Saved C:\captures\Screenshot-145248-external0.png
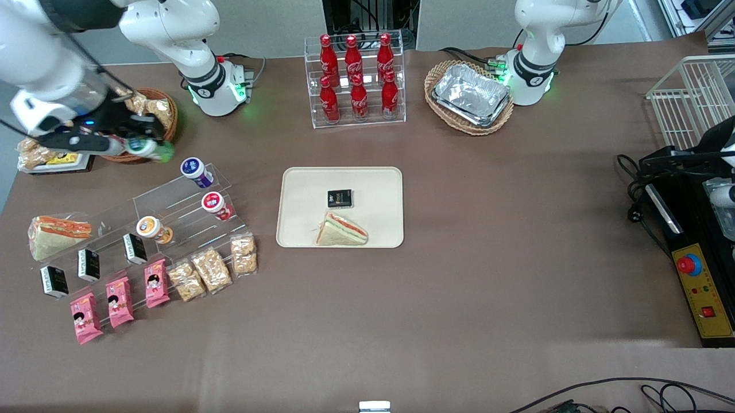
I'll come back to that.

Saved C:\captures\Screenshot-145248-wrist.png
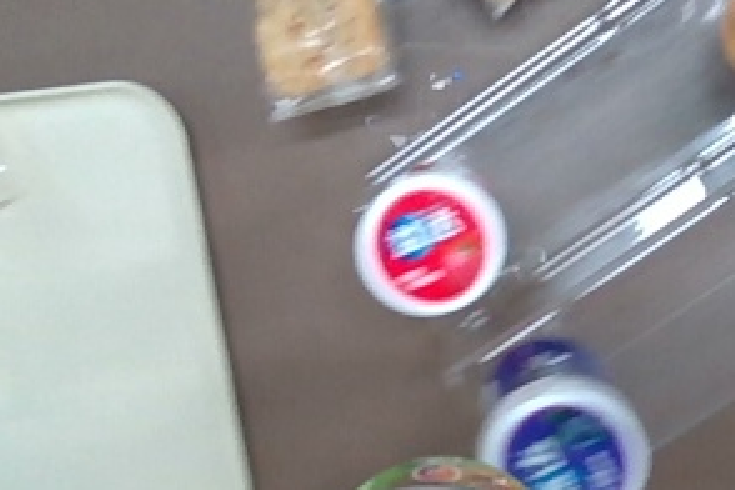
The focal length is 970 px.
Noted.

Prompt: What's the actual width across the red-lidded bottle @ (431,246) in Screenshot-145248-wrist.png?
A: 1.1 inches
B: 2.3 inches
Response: B

